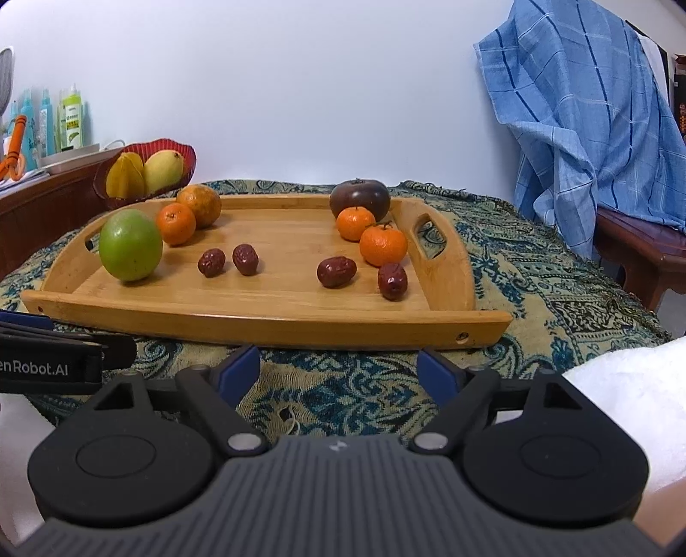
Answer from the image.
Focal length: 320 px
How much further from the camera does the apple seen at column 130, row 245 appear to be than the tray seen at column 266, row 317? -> 3.4 centimetres
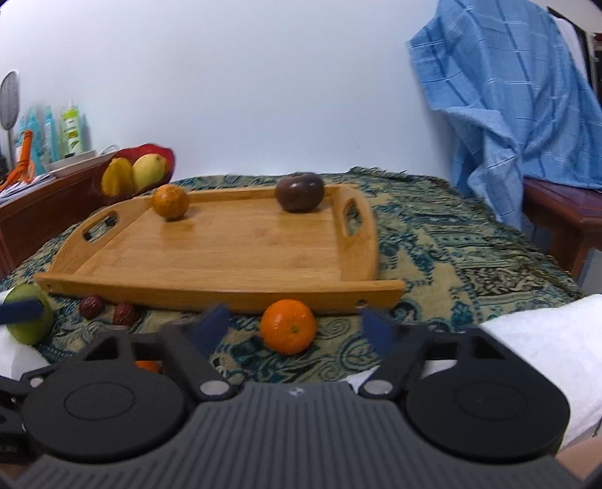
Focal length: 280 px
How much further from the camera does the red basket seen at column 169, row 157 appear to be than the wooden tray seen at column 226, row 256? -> 34.0 centimetres
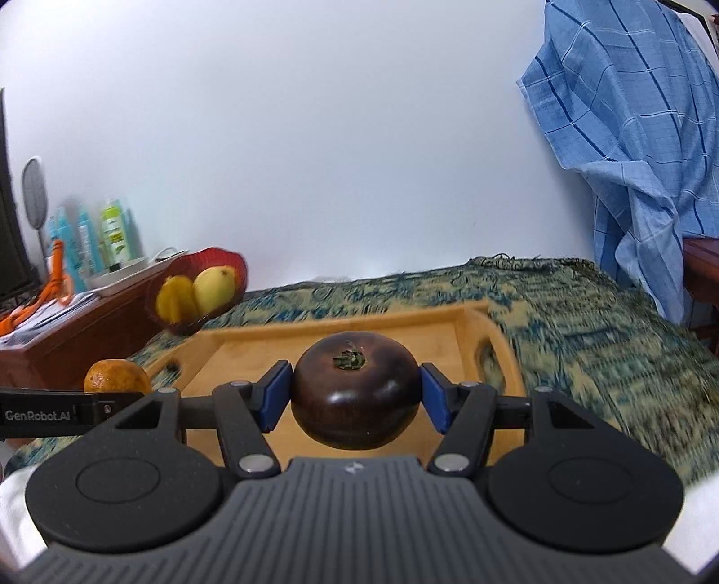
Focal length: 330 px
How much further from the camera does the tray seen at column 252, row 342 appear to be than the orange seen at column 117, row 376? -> 23.6 centimetres
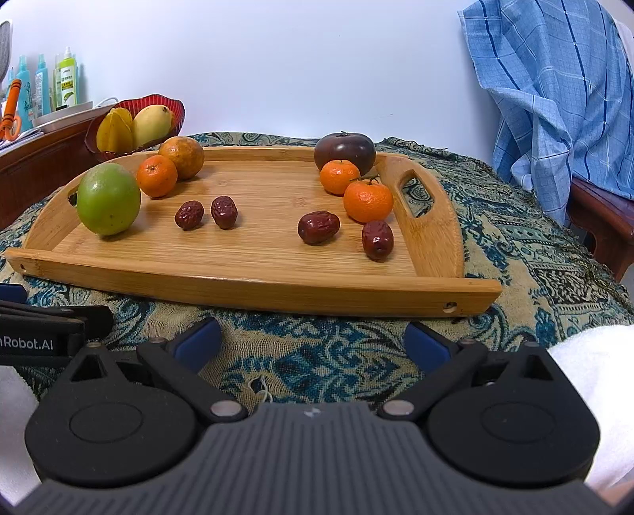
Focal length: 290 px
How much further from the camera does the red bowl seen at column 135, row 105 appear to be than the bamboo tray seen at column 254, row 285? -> 39.3 centimetres
